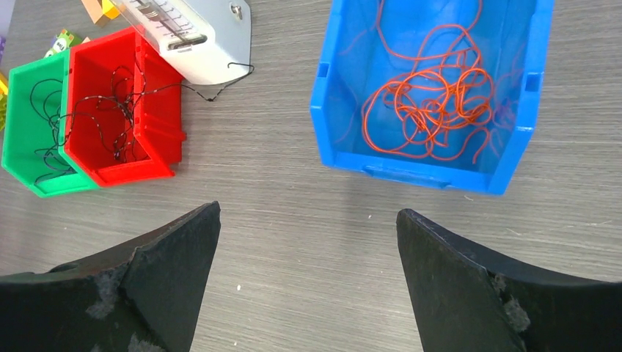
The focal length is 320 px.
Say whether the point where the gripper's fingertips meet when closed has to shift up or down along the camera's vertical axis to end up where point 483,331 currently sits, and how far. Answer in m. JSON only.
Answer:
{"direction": "down", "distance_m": 0.020}

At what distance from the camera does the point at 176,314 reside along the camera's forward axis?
104 mm

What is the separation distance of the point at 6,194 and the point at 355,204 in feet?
1.98

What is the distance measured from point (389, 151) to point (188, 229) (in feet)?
0.82

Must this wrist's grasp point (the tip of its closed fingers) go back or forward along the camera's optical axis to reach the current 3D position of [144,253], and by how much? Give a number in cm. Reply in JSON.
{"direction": "back", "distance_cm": 6.3}

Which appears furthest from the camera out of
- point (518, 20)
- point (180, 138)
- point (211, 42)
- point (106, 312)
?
point (180, 138)

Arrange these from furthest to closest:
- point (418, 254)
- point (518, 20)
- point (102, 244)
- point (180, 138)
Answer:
point (102, 244) → point (180, 138) → point (518, 20) → point (418, 254)

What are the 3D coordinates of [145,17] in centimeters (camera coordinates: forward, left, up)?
(32.5, 17.3, 16.5)

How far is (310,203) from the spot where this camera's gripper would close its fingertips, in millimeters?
205

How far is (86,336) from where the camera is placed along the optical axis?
64 millimetres

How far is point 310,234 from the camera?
0.35 metres

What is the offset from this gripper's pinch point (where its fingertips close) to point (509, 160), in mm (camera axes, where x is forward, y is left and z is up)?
(69, -139, 28)

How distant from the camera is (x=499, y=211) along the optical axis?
0.29 metres

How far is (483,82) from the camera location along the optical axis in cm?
30.8

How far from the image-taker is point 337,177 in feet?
1.14

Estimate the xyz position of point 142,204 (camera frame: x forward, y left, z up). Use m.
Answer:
(0.435, 0.235, -0.037)

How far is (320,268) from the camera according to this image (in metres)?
0.34

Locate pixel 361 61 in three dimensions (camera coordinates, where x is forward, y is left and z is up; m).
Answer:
(0.318, -0.049, 0.116)

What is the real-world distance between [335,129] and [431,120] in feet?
0.32

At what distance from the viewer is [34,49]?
0.57 metres

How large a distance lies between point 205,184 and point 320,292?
0.644 feet

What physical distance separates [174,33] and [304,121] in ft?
0.57

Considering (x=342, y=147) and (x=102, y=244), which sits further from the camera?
(x=102, y=244)

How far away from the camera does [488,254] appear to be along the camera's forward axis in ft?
0.30

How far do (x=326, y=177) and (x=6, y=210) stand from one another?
0.56 meters

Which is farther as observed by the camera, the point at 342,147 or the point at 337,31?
the point at 342,147

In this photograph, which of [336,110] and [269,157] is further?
[269,157]
